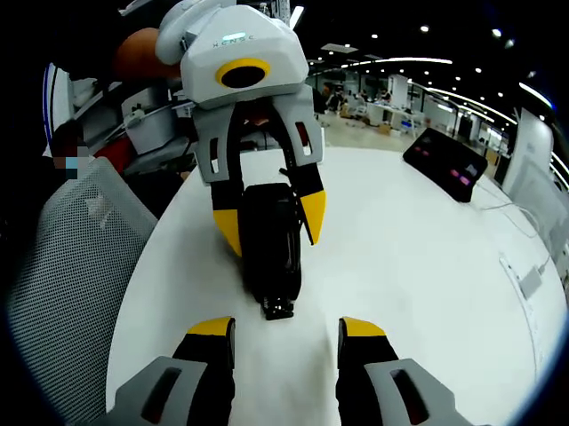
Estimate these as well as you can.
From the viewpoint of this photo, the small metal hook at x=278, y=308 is 148 millimetres away.
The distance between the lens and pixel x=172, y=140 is 1106 millimetres.
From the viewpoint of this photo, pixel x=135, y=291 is 168 millimetres away.
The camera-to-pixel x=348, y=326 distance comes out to 88 millimetres.
